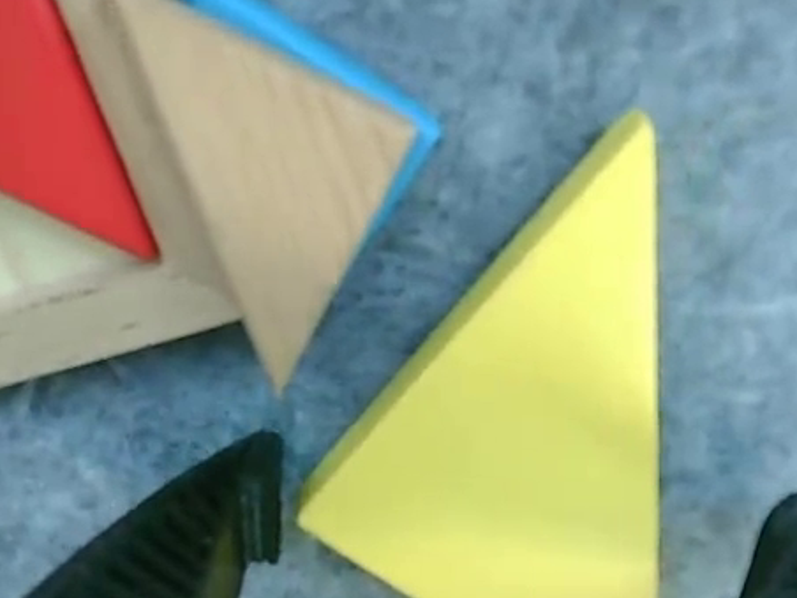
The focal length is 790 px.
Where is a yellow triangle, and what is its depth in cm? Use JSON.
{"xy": [492, 487], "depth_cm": 10.7}
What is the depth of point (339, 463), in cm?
10.8
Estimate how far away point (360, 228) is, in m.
0.09
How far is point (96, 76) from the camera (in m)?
0.09
